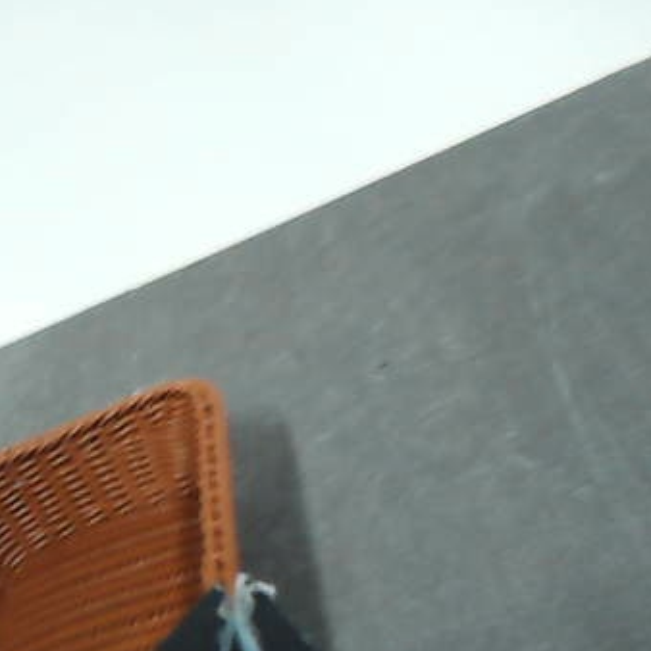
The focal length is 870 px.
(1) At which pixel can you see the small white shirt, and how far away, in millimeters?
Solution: Not found
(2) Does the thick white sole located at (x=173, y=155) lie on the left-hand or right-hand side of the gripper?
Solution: No thick white sole in this image
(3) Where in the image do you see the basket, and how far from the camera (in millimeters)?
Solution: (x=47, y=596), 458 mm
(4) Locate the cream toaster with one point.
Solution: Not in frame
